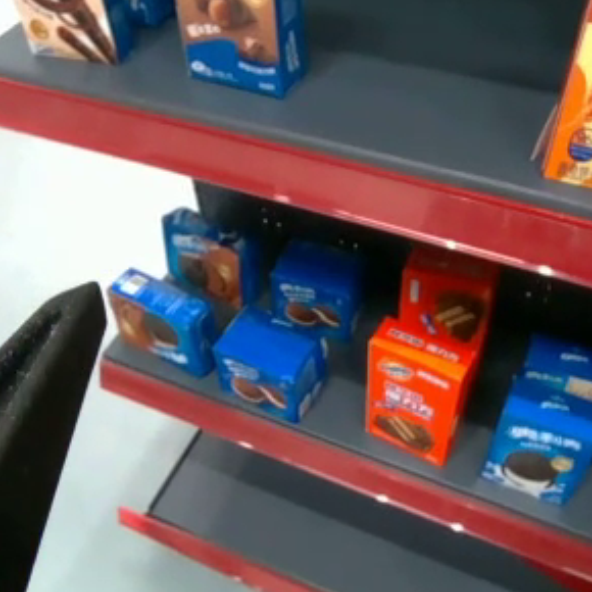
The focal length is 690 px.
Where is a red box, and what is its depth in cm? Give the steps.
Location: (446, 292)
Edges: (402, 286), (491, 308)
Size in the image = sqrt((491 - 402)**2 + (308 - 286)**2) = 92 px
Real size ~ 10.2 cm
Depth = focal length * real size / size in the image = 690 * 10.2 / 92 = 76.5 cm
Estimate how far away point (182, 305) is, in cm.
85.0
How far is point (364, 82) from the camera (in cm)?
54.8
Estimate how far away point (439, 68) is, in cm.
55.9
